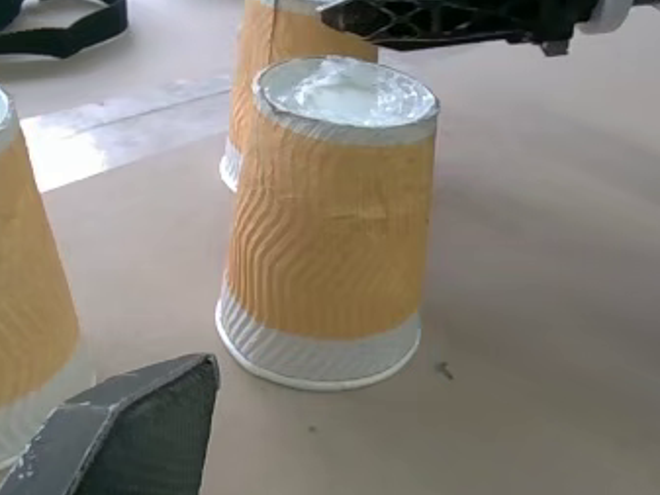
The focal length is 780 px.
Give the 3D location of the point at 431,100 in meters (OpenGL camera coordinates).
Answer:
(0.030, 0.042, -0.228)

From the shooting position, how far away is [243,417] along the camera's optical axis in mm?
226

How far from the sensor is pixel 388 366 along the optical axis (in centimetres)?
25.0

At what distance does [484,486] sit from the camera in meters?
0.210

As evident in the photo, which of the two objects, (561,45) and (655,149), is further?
(655,149)

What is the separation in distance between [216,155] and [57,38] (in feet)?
0.422

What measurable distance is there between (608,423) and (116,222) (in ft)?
0.641

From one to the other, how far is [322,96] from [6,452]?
128 mm

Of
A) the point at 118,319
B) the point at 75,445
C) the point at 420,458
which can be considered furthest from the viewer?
the point at 118,319

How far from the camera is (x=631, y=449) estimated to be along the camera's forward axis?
0.750 feet

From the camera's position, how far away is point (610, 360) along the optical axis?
266mm

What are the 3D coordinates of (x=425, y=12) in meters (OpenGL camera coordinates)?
(0.034, 0.083, -0.280)

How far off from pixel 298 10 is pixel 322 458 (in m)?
0.165

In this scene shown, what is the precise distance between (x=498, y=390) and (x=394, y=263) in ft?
0.181

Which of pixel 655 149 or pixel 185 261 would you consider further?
pixel 655 149

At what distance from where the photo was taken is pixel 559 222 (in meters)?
0.349

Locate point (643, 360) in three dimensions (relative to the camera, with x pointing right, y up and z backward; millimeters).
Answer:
(113, -41, -268)

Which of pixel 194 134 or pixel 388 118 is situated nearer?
pixel 388 118

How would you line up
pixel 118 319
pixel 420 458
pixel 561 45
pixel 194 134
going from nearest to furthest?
pixel 420 458
pixel 118 319
pixel 561 45
pixel 194 134

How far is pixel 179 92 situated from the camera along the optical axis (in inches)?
16.63

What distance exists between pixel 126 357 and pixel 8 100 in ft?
0.274

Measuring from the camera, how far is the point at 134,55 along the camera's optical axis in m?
0.456

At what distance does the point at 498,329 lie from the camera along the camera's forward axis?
0.898 feet
